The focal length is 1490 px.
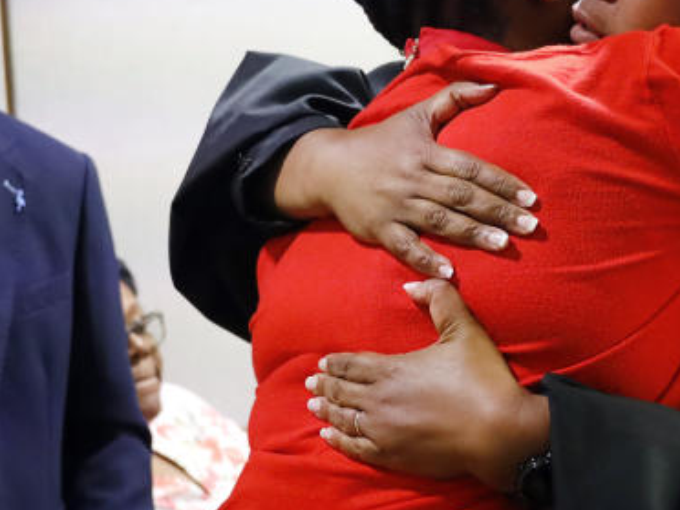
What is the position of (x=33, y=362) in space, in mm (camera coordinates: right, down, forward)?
(-374, 134, 1870)

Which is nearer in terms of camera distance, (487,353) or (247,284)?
(487,353)

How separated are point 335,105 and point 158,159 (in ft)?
6.11

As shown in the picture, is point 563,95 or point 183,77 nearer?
point 563,95

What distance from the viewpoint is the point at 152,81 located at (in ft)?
10.6

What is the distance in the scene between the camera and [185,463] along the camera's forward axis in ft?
9.20

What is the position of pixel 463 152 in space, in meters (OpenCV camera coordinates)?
(0.09, -0.07, 1.07)

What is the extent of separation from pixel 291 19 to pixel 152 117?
40 cm

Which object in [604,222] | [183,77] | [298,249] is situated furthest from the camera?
[183,77]

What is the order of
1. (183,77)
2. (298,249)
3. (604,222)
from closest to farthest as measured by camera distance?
(604,222) < (298,249) < (183,77)

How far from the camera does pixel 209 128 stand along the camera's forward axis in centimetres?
140

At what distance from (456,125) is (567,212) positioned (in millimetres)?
133

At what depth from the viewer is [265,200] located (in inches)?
50.5

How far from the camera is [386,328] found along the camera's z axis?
1.09 m

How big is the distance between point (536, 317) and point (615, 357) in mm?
63

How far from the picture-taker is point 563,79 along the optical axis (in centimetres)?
105

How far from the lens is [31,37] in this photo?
3071 millimetres

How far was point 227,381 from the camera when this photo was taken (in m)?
3.35

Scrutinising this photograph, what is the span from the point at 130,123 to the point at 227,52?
0.92 ft

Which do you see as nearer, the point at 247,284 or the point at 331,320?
the point at 331,320

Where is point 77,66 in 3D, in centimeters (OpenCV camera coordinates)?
(-53, -38, 313)

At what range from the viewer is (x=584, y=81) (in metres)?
1.03

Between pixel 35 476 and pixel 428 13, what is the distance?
881 mm
